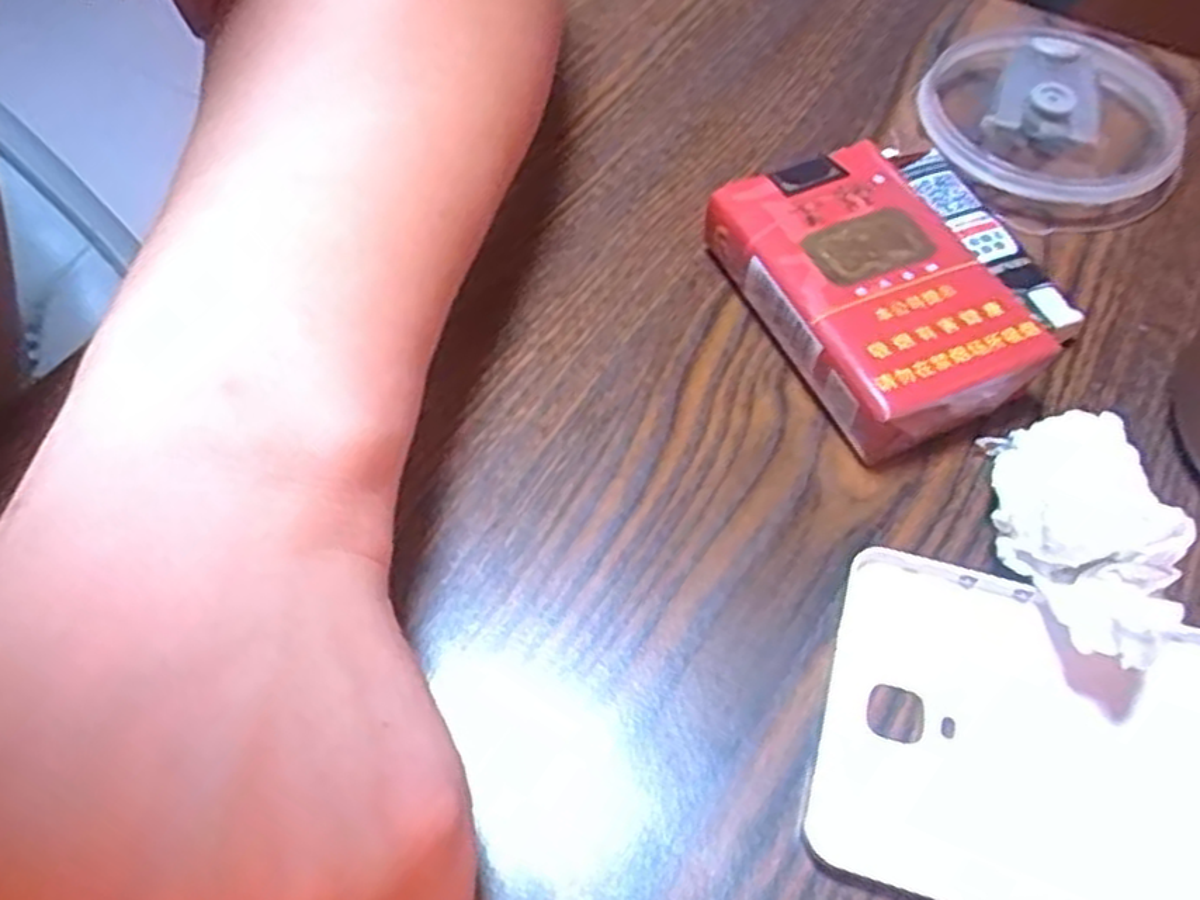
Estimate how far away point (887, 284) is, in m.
0.244
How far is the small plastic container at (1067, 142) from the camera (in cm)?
30.2
